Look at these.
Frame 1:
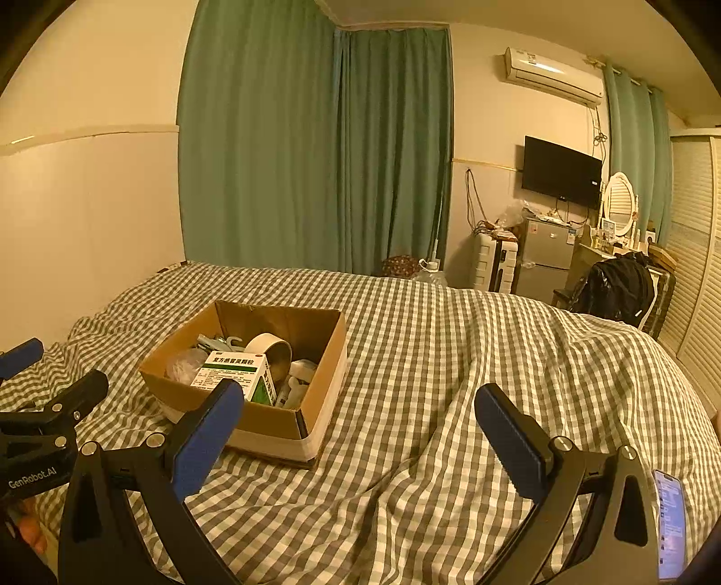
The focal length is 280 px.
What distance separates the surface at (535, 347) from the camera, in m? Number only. 0.404
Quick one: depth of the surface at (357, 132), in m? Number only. 2.026
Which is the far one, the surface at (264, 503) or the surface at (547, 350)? surface at (547, 350)
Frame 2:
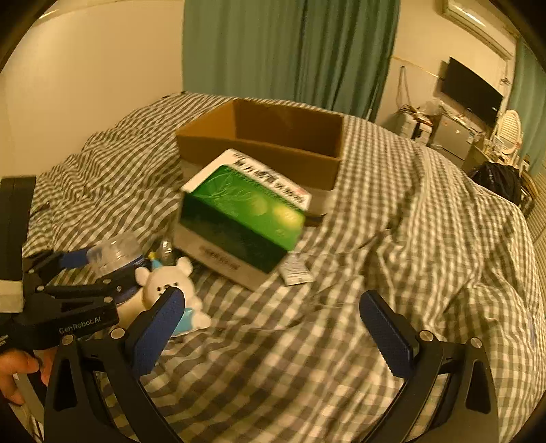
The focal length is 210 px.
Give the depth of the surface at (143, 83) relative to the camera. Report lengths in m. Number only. 0.507
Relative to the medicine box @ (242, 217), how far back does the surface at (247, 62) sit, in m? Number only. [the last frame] 0.908
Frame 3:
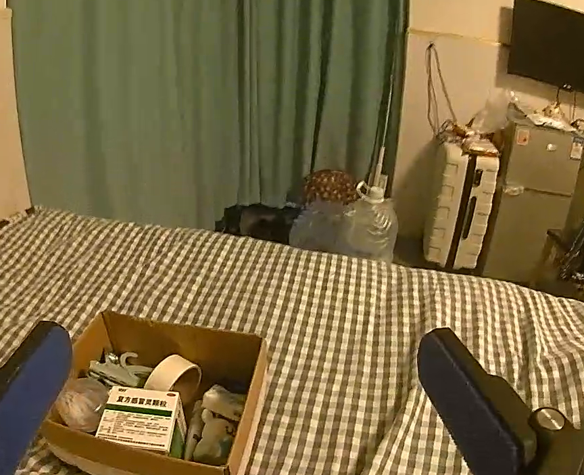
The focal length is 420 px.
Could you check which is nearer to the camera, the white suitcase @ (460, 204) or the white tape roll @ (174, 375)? white tape roll
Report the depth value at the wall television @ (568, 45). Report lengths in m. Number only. 1.672
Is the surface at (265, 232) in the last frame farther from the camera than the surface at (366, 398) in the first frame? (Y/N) Y.
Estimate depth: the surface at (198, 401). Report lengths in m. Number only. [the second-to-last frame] 0.105
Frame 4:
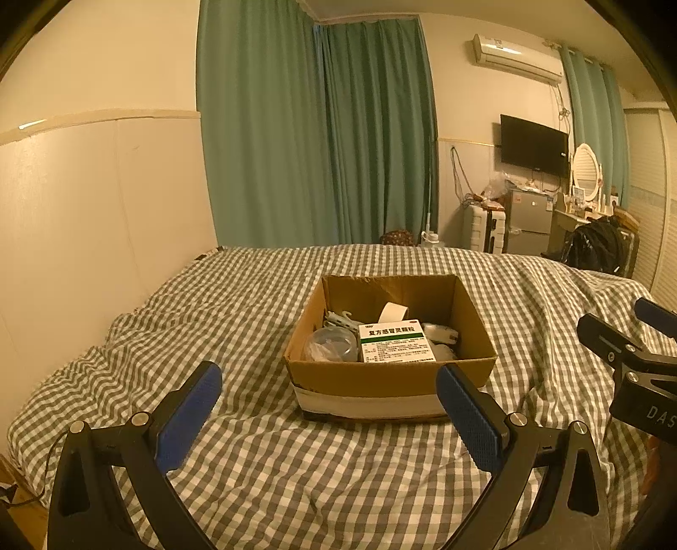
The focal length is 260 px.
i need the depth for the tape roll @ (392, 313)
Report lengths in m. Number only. 0.347
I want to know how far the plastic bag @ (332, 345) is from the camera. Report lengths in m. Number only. 0.296
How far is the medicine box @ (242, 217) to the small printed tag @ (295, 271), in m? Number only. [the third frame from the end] 0.100
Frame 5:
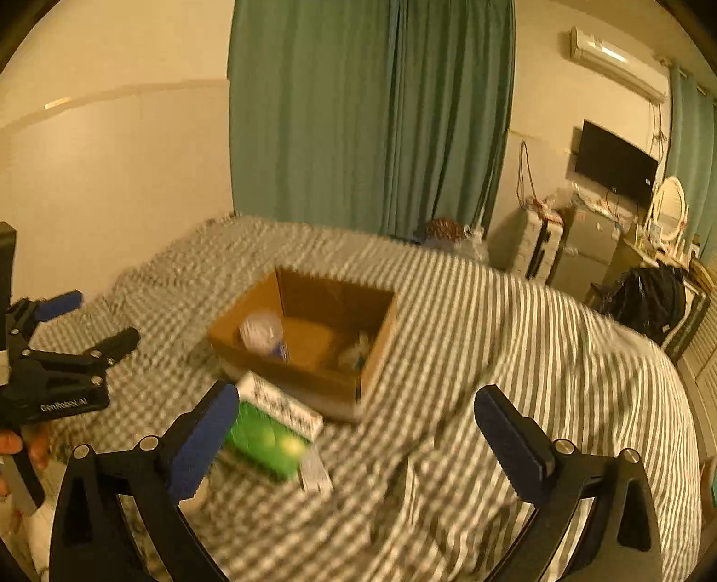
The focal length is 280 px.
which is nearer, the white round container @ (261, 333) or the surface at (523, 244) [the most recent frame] white round container @ (261, 333)
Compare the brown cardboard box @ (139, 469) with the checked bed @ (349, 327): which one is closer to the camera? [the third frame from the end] brown cardboard box
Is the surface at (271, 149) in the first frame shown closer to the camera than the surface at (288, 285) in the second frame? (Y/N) N.
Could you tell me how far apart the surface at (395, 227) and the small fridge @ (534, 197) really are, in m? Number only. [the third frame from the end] 0.729
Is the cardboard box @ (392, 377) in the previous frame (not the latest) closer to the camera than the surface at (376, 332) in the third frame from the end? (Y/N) Y.
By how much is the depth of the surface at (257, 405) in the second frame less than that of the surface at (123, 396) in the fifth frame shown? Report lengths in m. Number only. 0.211
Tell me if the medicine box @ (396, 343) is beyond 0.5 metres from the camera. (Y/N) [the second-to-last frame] N.
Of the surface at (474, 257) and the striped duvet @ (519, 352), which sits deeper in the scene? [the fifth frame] surface at (474, 257)
